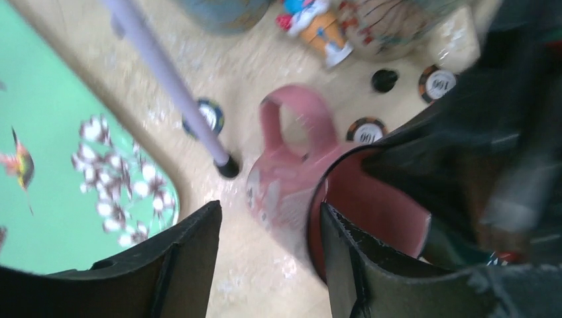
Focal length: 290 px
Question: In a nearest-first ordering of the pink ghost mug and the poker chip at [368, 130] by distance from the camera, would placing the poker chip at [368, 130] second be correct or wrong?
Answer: Correct

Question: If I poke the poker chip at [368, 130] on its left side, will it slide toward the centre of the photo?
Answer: No

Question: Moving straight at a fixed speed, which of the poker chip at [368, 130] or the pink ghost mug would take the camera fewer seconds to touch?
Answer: The pink ghost mug

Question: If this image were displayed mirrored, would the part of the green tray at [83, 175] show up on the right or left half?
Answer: Right

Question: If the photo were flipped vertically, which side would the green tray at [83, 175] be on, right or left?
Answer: Left

